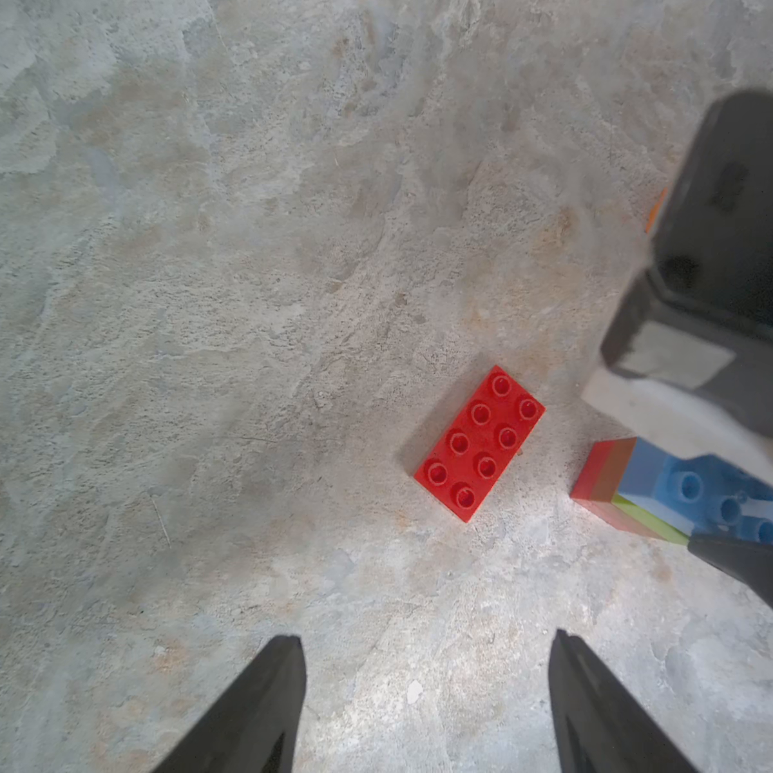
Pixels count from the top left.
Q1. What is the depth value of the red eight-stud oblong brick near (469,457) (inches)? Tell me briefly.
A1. The red eight-stud oblong brick near (469,457) has a depth from the camera of 7.6 inches.

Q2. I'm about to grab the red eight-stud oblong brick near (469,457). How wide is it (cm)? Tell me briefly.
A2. The width across the red eight-stud oblong brick near (469,457) works out to 3.1 centimeters.

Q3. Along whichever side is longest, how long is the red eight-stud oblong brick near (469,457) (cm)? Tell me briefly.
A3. The estimated length of the red eight-stud oblong brick near (469,457) is 6.1 centimeters.

